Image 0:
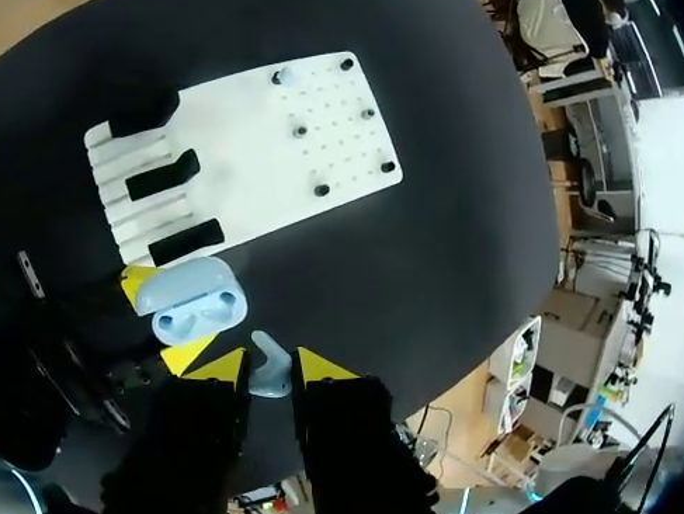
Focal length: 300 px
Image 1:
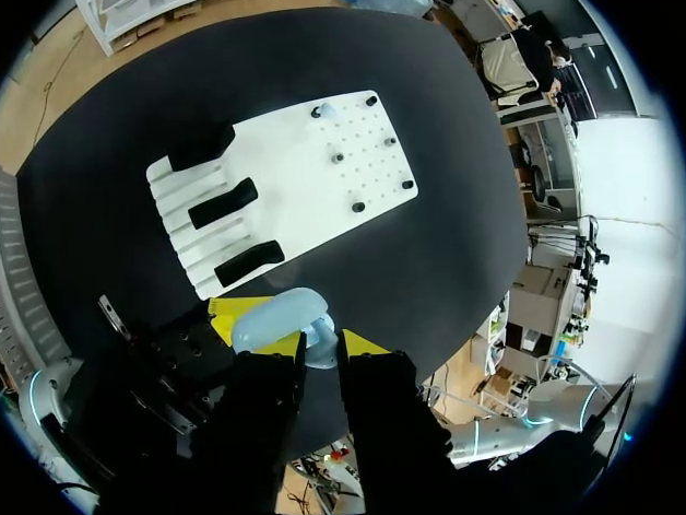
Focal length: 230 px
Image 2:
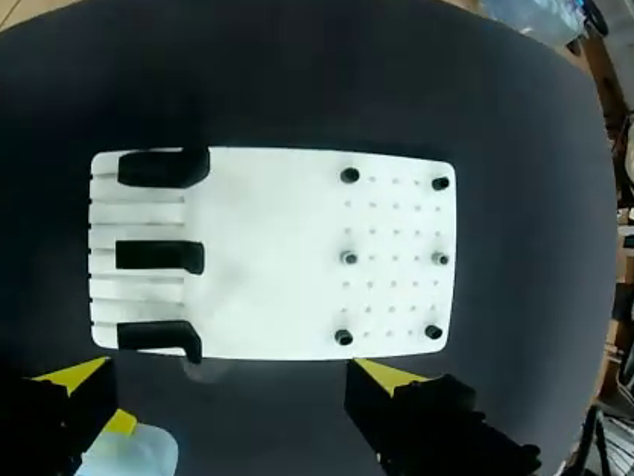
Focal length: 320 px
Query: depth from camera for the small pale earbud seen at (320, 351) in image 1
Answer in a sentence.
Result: The distance between the lens and the small pale earbud seen at (320, 351) in image 1 is 10 cm.
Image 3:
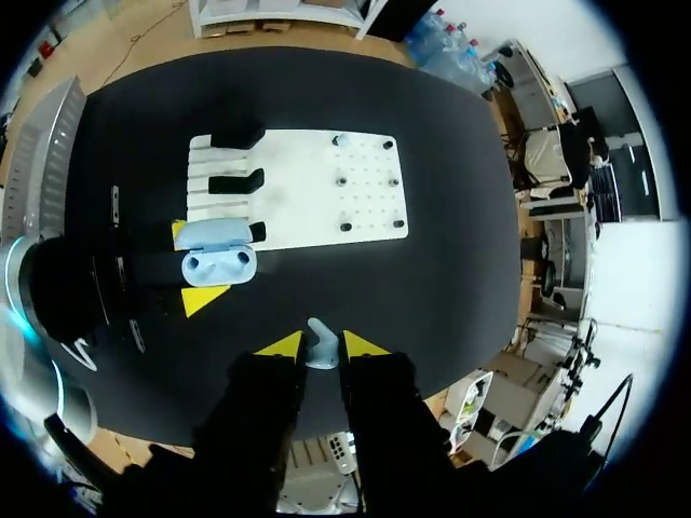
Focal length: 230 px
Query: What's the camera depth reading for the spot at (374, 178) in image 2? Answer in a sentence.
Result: The range from the camera to the spot at (374, 178) in image 2 is 24 cm.
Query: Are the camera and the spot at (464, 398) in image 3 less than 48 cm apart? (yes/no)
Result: No
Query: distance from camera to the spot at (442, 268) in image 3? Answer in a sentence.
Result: The camera sees the spot at (442, 268) in image 3 at a depth of 35 cm.
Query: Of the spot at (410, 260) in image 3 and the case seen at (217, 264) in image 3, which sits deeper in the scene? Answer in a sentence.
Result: In terms of distance to the camera, between the spot at (410, 260) in image 3 and the case seen at (217, 264) in image 3 the larger belongs to the spot at (410, 260) in image 3.
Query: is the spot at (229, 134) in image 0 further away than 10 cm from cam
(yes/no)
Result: Yes
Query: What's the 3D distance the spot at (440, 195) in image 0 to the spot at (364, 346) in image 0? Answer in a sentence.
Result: Going straight from the spot at (440, 195) in image 0 to the spot at (364, 346) in image 0 covers 20 cm.
